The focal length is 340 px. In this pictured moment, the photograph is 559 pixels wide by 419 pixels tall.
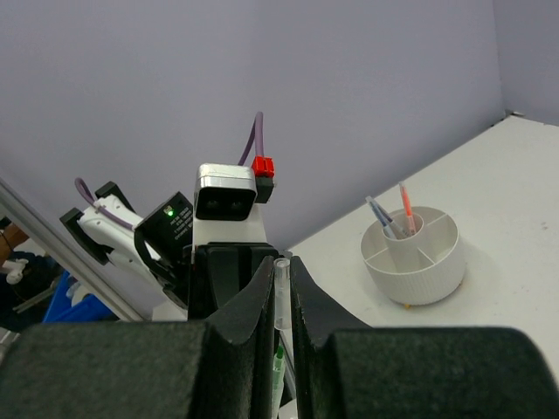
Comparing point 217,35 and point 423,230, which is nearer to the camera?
point 423,230

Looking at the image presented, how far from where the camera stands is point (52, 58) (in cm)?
56.4

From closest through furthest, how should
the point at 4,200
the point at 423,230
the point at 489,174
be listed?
1. the point at 423,230
2. the point at 4,200
3. the point at 489,174

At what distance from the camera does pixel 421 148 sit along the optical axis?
84.3 centimetres

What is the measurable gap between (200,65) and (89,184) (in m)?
0.315

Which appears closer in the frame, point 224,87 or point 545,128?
point 224,87

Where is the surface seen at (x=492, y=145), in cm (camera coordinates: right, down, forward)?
(46.0, -15.6, 76.1)

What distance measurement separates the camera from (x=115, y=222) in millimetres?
478

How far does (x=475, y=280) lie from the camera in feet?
1.728

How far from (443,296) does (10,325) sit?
158.1 centimetres

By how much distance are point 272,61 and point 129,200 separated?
40.0cm

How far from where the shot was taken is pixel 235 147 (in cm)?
71.5

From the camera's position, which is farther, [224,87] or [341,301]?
[224,87]

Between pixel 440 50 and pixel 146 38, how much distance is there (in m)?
0.605

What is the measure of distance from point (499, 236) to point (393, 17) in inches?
18.63

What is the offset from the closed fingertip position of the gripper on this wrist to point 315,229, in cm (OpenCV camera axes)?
(7.4, 1.8, 71.0)

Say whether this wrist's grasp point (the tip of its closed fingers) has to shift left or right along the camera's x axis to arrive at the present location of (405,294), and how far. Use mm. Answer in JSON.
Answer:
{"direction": "right", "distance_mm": 178}

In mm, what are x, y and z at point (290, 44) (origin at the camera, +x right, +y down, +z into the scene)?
(8, -326, 656)

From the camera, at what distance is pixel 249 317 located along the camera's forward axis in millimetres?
80

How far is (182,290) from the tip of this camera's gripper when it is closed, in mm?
234

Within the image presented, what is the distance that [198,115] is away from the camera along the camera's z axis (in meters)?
0.666

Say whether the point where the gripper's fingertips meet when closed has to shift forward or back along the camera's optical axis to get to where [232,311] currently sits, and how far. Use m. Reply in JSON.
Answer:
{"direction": "back", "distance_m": 0.064}

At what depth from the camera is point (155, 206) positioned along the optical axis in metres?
0.721

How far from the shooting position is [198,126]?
2.217 feet

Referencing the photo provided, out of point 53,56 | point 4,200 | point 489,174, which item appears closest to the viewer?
point 53,56

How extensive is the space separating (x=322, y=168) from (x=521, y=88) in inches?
19.51

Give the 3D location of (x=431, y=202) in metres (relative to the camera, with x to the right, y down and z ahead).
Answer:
(0.298, -0.025, 0.706)
